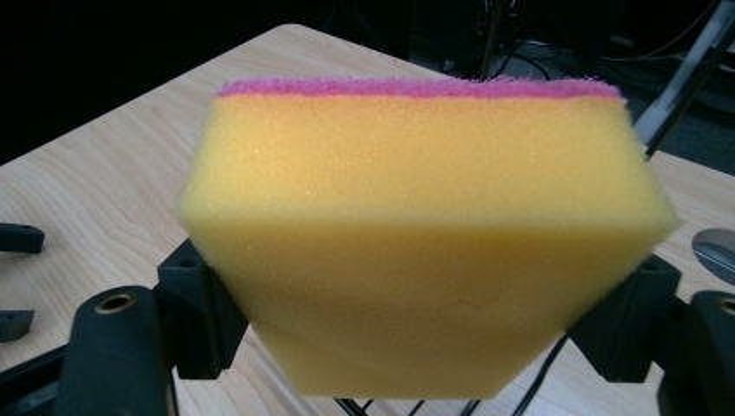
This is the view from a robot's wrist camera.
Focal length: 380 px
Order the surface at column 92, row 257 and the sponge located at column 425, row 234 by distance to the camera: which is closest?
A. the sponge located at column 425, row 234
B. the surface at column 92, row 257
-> A
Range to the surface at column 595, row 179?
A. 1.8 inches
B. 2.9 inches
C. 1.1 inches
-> A
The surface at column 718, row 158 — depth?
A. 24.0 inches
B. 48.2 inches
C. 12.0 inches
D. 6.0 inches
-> B
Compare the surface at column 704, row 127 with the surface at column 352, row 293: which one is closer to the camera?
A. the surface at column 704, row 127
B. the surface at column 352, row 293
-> B
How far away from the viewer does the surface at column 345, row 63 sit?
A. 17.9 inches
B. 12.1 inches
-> A
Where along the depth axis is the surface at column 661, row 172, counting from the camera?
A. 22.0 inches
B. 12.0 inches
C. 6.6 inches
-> B
